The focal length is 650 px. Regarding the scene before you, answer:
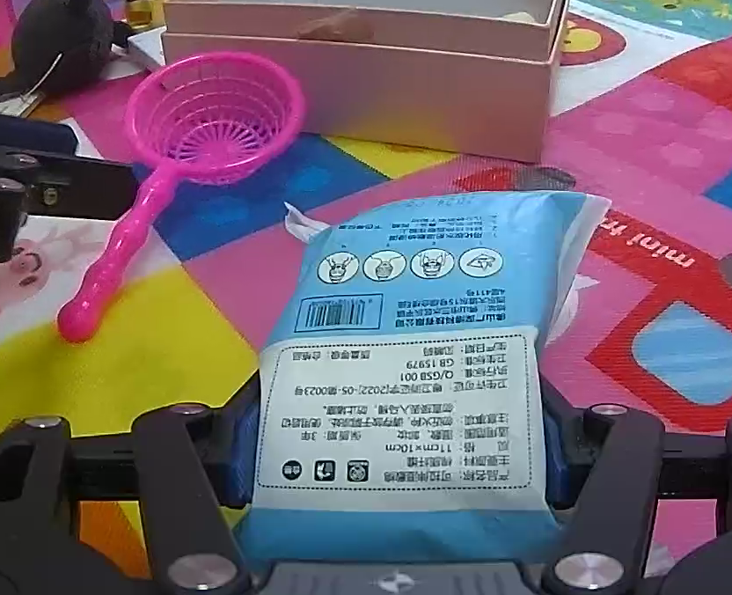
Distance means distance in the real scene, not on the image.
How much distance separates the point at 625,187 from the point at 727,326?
0.290ft

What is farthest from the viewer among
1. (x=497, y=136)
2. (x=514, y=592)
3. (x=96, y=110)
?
(x=96, y=110)

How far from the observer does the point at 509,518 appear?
9.3 cm

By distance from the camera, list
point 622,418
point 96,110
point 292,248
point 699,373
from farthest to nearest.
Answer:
point 96,110, point 292,248, point 699,373, point 622,418

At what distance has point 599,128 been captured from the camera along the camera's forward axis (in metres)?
0.301

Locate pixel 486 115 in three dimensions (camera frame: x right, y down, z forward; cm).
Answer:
(5.2, -7.8, 27.3)

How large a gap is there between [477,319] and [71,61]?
35.0 cm

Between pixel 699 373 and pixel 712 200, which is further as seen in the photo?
pixel 712 200

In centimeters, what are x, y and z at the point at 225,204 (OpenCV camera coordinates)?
(-5.8, -3.7, 26.4)

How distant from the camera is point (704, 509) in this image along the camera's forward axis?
14.9 cm

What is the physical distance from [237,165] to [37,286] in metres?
0.092

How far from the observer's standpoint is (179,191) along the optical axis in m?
0.272

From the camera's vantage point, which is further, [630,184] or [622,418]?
[630,184]

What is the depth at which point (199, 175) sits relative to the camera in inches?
9.85

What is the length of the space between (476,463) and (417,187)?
0.185 metres

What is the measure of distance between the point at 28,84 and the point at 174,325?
0.839 ft

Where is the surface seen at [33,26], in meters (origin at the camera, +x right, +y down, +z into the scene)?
(-0.211, -0.163, 0.349)

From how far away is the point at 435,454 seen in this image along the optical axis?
0.331ft

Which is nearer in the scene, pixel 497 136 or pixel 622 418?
pixel 622 418

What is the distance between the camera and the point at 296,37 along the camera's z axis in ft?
0.914

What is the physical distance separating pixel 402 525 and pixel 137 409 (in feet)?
0.373

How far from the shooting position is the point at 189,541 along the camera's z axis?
0.214 feet

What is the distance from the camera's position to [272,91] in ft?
0.876
